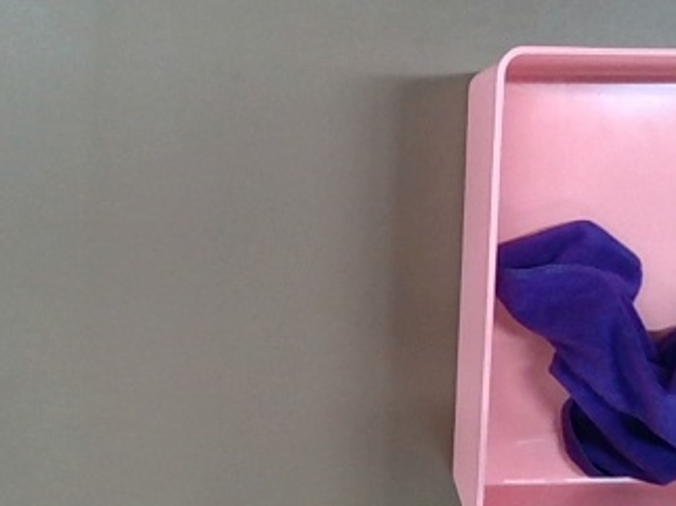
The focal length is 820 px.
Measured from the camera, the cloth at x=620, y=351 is 539 mm away.
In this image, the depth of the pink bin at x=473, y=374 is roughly 533 mm.
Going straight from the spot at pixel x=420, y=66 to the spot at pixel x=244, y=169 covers 137 mm.
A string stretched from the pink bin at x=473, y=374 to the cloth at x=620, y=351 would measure 97 mm.
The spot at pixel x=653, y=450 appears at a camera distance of 569 mm.
